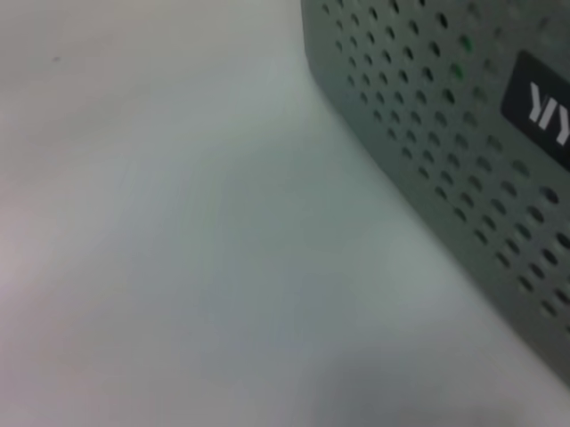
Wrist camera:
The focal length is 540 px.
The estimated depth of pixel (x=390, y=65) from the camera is 17.9cm.
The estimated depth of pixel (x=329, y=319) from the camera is 21.2cm.
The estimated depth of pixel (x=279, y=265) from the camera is 22.4cm.
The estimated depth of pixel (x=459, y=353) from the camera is 20.3cm.
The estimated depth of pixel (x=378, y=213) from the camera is 23.4cm.
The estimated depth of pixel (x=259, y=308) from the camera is 21.6cm.
